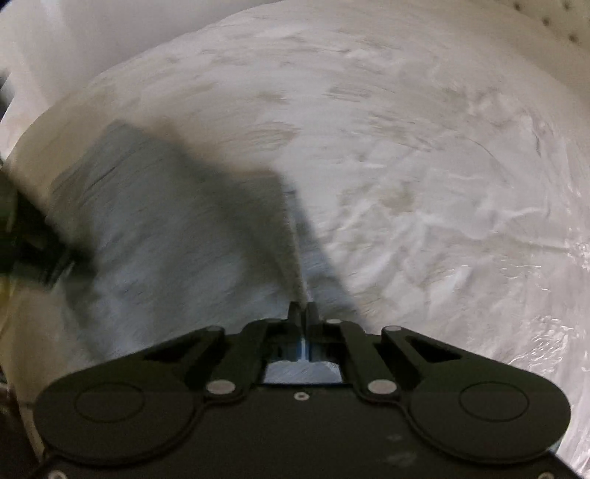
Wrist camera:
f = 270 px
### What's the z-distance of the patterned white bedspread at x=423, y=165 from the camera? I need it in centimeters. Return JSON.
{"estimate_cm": 21.3}

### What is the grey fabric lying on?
A bed

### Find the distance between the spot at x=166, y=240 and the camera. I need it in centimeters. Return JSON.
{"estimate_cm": 19.1}

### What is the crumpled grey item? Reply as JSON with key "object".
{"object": "cloth"}

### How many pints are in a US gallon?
8 pints

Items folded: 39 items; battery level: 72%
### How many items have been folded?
39 items

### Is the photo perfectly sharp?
No, parts of it are blurry, especially the dark shape at the left edge.

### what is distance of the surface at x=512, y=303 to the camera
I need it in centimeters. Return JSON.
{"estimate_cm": 15.3}

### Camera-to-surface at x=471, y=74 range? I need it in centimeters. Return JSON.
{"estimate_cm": 31.8}

